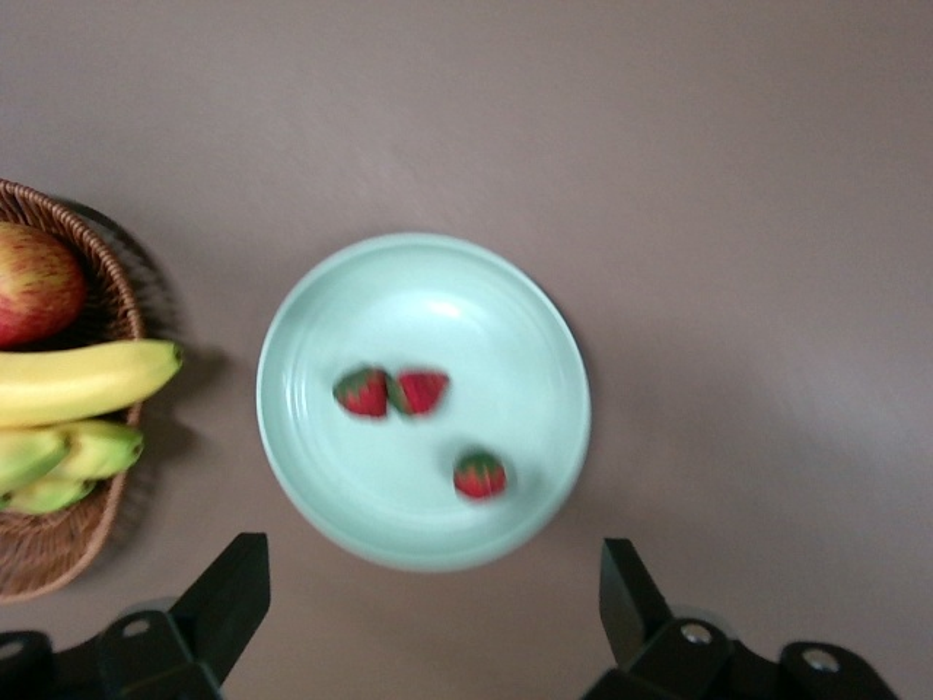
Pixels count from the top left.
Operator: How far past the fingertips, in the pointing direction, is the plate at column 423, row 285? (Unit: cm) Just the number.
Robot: 18.4
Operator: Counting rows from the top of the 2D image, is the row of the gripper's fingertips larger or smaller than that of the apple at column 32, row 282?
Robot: larger
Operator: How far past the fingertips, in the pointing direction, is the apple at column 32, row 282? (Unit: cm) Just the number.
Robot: 14.9
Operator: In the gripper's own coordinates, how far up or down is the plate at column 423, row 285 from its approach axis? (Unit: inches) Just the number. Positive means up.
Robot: 3.5
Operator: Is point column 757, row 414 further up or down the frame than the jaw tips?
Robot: up
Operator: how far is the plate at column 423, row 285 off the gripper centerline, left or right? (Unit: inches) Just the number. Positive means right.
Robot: -0.7
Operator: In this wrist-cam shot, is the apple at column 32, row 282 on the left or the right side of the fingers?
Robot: left
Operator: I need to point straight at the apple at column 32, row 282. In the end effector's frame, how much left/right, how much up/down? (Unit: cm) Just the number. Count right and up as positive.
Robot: -22.9, 9.0
